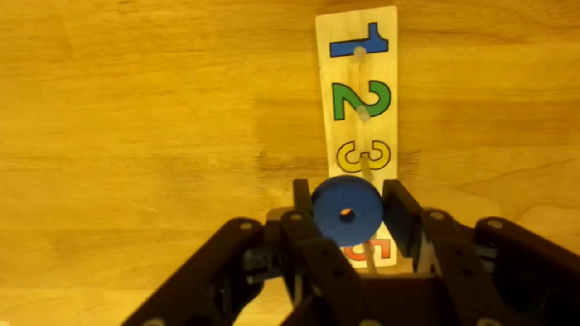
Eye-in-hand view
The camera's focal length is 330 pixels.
[request] Tell which is farther away: pixel <467, 169> or pixel <139, 297>. Answer in a sentence.
[reply] Between pixel <467, 169> and pixel <139, 297>, the greater distance from the camera belongs to pixel <139, 297>.
[request] Tell which is farther away: pixel <183, 215> or pixel <323, 50>. Answer in a sentence.
[reply] Between pixel <183, 215> and pixel <323, 50>, the greater distance from the camera belongs to pixel <183, 215>.
[request] Tell which is farther away: the pale wooden strip seen at <355, 70> or pixel <134, 228>. Answer in a sentence.
[reply] Between the pale wooden strip seen at <355, 70> and pixel <134, 228>, the greater distance from the camera belongs to pixel <134, 228>.
[request] How far away does pixel <90, 67> sit from the point where this was shot? (in cm) Tell me briefly.
[reply] Pixel <90, 67> has a depth from the camera of 25.3 cm.
[request] From pixel <324, 64>, how far is the pale wooden strip seen at <355, 70>? (in cm) Answer in a sentence.
[reply] Measured in 3D, the distance from pixel <324, 64> to the pale wooden strip seen at <355, 70> is 2.3 cm.
[request] What's the distance to pixel <324, 64> from the camera position? (in cm) Answer in a sentence.
[reply] From the viewpoint of this photo, pixel <324, 64> is 23.6 cm away.
